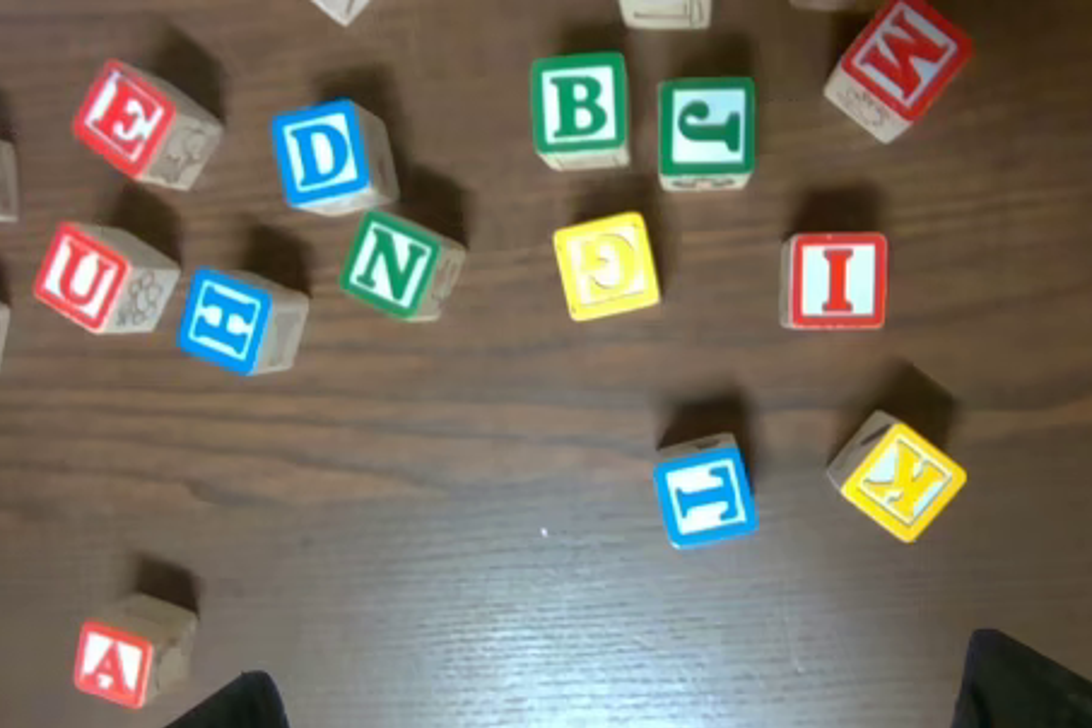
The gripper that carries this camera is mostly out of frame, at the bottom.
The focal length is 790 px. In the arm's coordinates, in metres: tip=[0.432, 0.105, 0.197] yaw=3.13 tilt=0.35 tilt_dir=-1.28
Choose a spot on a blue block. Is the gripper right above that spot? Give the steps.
Blue block: at (697, 480)
Going straight down, the gripper lands at: (655, 484)
Gap right in the image ≈ 0.014 m
Gap up in the image ≈ 0.001 m
Image right, in the arm's axes = (cos(yaw), sin(yaw)) = (cos(3.13), sin(3.13)) = (-1.000, 0.012)
Image up, in the arm's axes = (-sin(yaw), cos(yaw)) = (-0.012, -1.000)
Move = gap right * image right + gap up * image up = 0.014 * (-1.000, 0.012) + 0.001 * (-0.012, -1.000) = (-0.014, -0.001) m
New position = tip + move = (0.432, 0.105) + (-0.014, -0.001) = (0.418, 0.104) m
Length of the move = sqrt((-0.014)^2 + (-0.001)^2) = 0.014 m
Lined up (within 0.02 m)? 0.014 < 0.02, so yes
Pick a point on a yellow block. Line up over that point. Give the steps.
Yellow block: at (601, 249)
Going straight down, the gripper lands at: (655, 484)
Gap right in the image ≈ -0.018 m
Gap up in the image ≈ 0.078 m
Image right, in the arm's axes = (cos(yaw), sin(yaw)) = (cos(3.13), sin(3.13)) = (-1.000, 0.012)
Image up, in the arm's axes = (-sin(yaw), cos(yaw)) = (-0.012, -1.000)
Move = gap right * image right + gap up * image up = -0.018 * (-1.000, 0.012) + 0.078 * (-0.012, -1.000) = (0.017, -0.078) m
New position = tip + move = (0.432, 0.105) + (0.017, -0.078) = (0.449, 0.027) m
Length of the move = sqrt(0.017^2 + (-0.078)^2) = 0.080 m
Lined up to begin with (within 0.02 m)? 0.080 >= 0.02, so no
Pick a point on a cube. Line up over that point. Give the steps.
Cube: at (897, 478)
Going straight down, the gripper lands at: (655, 484)
Gap right in the image ≈ 0.080 m
Gap up in the image ≈ 0.004 m
Image right, in the arm's axes = (cos(yaw), sin(yaw)) = (cos(3.13), sin(3.13)) = (-1.000, 0.012)
Image up, in the arm's axes = (-sin(yaw), cos(yaw)) = (-0.012, -1.000)
Move = gap right * image right + gap up * image up = 0.080 * (-1.000, 0.012) + 0.004 * (-0.012, -1.000) = (-0.080, -0.003) m
New position = tip + move = (0.432, 0.105) + (-0.080, -0.003) = (0.352, 0.102) m
Length of the move = sqrt((-0.080)^2 + (-0.003)^2) = 0.080 m
Lined up to begin with (within 0.02 m)? 0.080 >= 0.02, so no
